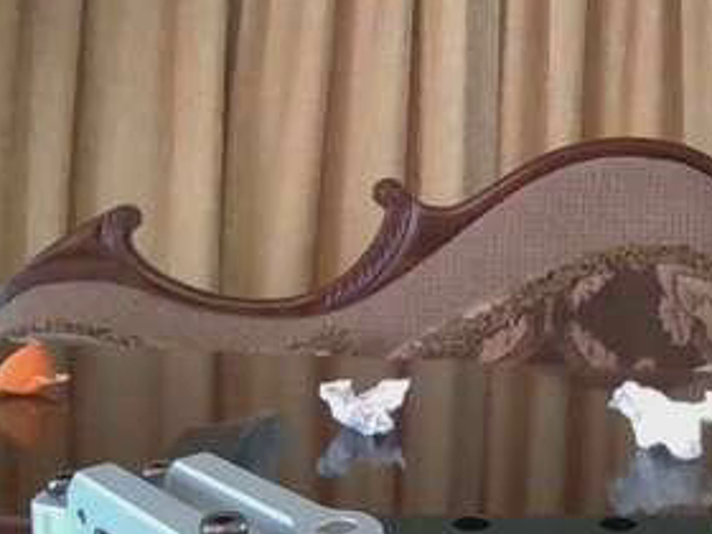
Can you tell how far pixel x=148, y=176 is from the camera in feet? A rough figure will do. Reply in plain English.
I'd say 9 ft.
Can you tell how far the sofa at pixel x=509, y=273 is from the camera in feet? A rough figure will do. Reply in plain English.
I'd say 7 ft.
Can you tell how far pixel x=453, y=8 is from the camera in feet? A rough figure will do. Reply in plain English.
I'd say 8 ft.
